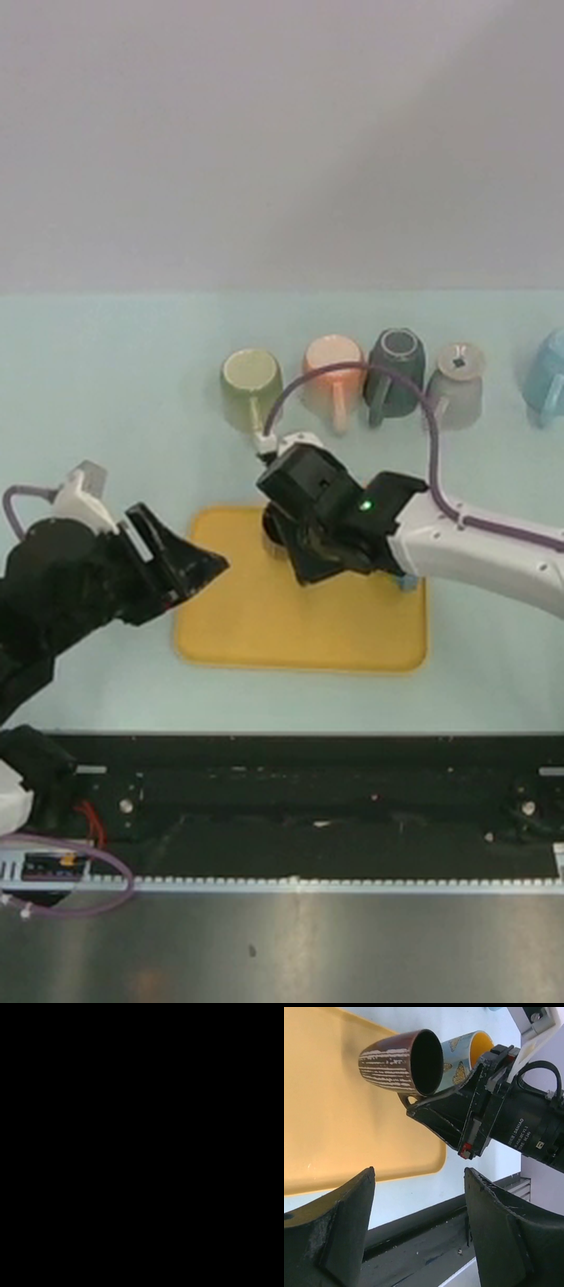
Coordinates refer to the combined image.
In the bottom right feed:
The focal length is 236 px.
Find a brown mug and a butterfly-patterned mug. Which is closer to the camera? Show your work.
Brown mug: pixel (398, 1061), depth ≈ 22.9 cm
Butterfly-patterned mug: pixel (464, 1048), depth ≈ 31.1 cm
Comparison: 22.9 < 31.1
Closer to the camera: brown mug
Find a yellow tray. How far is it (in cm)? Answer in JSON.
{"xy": [300, 1118], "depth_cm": 26.2}
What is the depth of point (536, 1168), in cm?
79.9
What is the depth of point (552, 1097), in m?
0.198
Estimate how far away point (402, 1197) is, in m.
0.384
